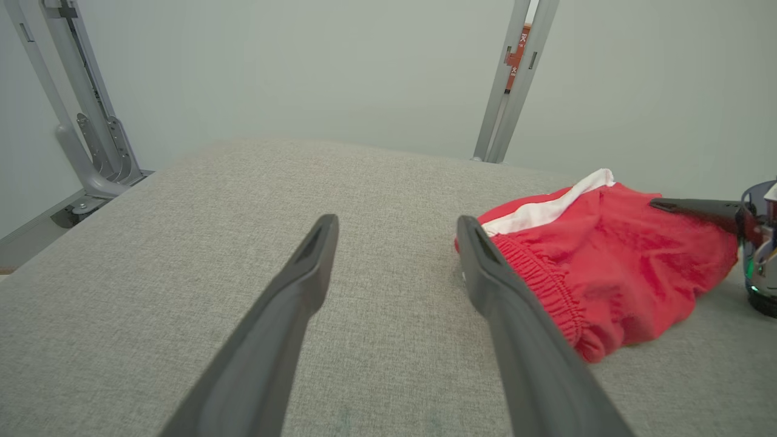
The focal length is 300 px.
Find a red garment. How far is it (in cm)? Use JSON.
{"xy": [603, 278], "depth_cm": 18.3}
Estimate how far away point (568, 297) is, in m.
0.17
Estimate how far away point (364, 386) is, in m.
0.17
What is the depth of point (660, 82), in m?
0.63
